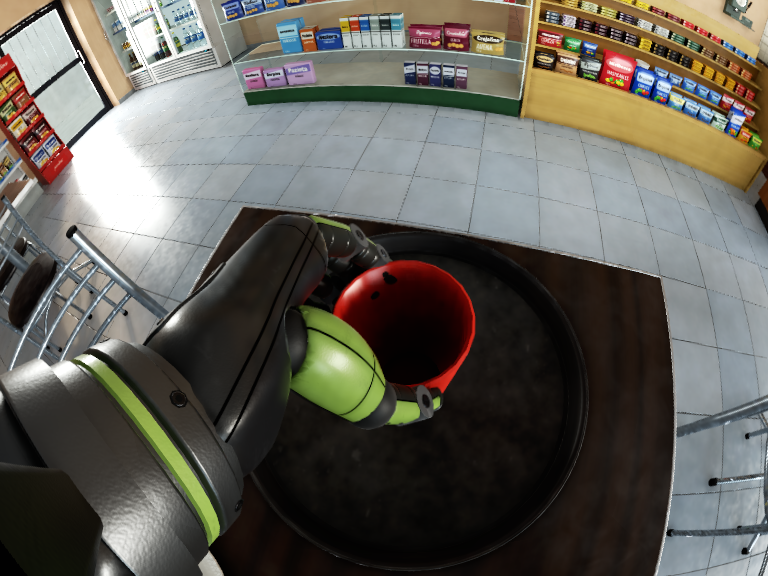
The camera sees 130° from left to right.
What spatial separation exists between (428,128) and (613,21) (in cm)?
153.1

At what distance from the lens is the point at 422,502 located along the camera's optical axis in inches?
10.04

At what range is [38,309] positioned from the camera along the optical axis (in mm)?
338

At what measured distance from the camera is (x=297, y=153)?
1822 millimetres

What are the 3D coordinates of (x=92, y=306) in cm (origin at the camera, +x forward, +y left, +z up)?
(42.4, 49.6, -3.2)

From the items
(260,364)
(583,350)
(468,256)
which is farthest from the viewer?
(468,256)

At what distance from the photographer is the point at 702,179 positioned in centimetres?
149.5

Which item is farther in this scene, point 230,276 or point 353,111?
point 353,111

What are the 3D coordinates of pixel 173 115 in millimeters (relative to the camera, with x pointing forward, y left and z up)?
(2554, 2058, 1686)

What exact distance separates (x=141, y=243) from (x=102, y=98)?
4056 mm

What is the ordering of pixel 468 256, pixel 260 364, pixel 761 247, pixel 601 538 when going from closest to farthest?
pixel 260 364
pixel 601 538
pixel 468 256
pixel 761 247

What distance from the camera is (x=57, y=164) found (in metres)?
2.523

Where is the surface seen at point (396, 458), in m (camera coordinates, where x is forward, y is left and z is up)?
(0.279, -0.011, -0.154)

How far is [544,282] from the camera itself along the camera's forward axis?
0.364 meters

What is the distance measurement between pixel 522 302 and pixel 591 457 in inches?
7.18

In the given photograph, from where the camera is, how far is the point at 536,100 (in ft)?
5.660

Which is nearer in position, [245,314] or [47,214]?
[245,314]

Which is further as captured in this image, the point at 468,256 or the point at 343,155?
the point at 343,155

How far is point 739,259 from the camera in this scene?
1.152 m

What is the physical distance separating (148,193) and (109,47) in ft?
12.269

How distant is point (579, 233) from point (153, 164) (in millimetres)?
2856

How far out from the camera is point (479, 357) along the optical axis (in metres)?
0.322

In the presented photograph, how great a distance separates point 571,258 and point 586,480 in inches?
10.26
